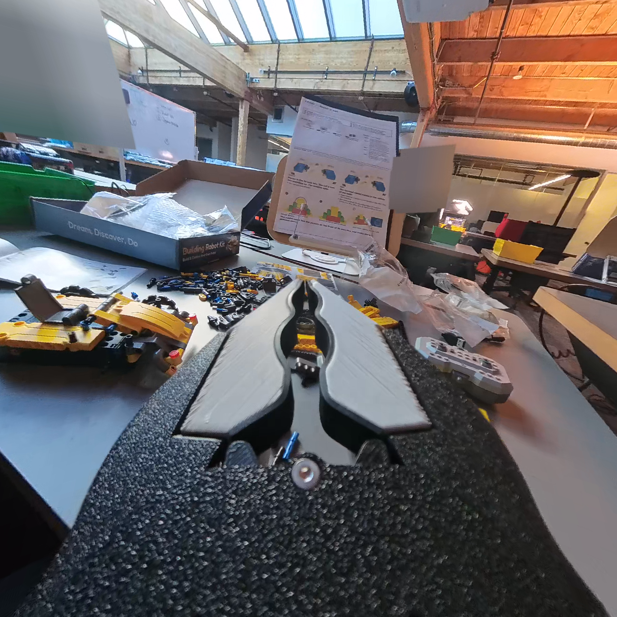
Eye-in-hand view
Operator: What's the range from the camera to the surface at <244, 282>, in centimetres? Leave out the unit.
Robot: 45.7
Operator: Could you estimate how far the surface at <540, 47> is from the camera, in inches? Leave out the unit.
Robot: 146.3
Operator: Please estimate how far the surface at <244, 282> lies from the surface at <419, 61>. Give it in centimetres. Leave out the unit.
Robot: 524.7
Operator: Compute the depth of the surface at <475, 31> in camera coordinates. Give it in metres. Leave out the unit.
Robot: 3.877
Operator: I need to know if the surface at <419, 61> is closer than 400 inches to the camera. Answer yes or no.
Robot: yes
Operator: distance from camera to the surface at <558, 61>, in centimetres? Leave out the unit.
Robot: 369.0
